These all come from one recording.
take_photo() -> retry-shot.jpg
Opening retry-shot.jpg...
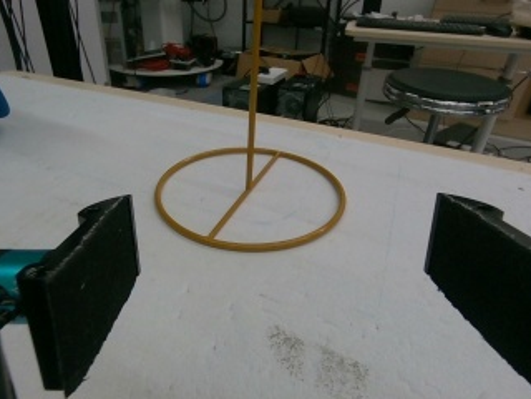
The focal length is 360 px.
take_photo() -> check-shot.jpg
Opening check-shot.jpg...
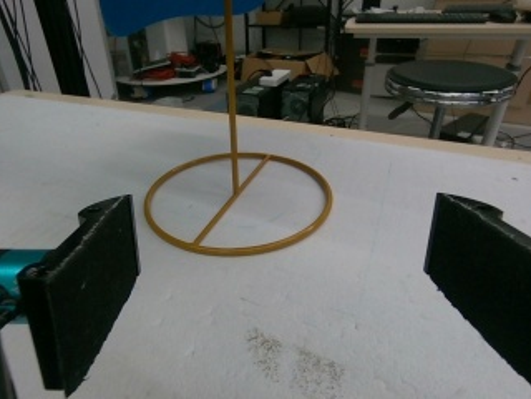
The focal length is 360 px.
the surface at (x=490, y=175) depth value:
34.2 cm.
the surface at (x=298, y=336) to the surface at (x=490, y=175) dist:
25.8 cm.
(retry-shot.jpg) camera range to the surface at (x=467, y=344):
19.4 cm.
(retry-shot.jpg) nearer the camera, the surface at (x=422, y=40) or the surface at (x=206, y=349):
The surface at (x=206, y=349).
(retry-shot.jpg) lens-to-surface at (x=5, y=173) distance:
31.2 cm.
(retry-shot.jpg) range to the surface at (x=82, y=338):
6.9 cm.
